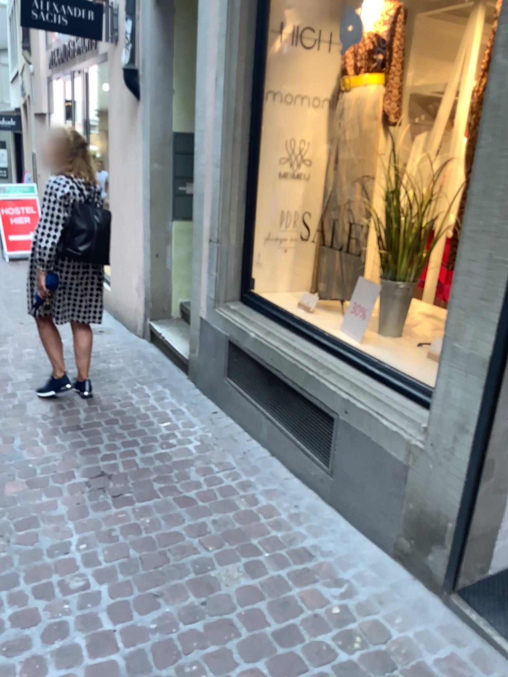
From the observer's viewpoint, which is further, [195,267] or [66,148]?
[195,267]

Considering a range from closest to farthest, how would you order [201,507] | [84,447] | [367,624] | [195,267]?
[367,624] < [201,507] < [84,447] < [195,267]

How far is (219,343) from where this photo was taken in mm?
3391

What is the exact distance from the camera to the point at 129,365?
13.7 ft

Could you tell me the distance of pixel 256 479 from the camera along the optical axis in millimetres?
2664

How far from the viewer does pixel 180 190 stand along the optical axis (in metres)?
4.57

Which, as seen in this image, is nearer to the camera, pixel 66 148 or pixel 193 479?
pixel 193 479

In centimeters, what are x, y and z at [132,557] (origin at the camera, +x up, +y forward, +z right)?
(-85, 207, -45)

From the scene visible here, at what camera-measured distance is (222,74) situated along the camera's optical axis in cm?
301

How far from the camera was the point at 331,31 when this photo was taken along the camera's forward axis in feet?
10.4

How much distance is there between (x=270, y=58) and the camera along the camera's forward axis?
3.12 m

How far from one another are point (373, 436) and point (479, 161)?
1063 mm

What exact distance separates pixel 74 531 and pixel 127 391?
1515mm

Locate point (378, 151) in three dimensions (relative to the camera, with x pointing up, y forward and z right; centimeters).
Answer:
(89, 274, 62)

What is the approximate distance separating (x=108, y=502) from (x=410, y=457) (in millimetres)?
1313

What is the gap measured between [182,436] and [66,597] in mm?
1282

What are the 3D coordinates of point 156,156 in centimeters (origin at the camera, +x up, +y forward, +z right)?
(140, 445, -78)

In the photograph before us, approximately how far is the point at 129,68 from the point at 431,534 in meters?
4.04

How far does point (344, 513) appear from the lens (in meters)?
2.35

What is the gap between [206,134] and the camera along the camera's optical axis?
3162 millimetres

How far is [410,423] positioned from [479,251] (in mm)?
697

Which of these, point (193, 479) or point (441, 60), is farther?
point (441, 60)

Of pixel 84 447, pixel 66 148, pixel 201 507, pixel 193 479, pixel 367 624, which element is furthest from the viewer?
pixel 66 148
